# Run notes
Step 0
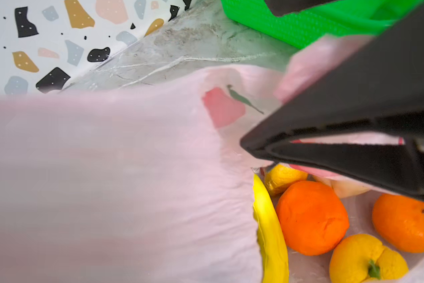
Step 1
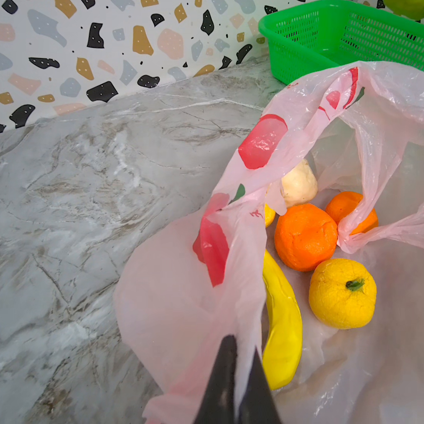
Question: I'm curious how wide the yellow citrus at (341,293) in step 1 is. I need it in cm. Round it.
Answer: 6

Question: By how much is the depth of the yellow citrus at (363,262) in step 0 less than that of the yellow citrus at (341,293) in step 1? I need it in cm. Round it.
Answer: 4

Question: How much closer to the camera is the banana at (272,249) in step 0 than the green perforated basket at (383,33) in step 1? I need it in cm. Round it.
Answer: 33

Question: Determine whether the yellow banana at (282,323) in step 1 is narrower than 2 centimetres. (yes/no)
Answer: no

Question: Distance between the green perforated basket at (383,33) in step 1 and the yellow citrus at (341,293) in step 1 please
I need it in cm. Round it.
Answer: 56

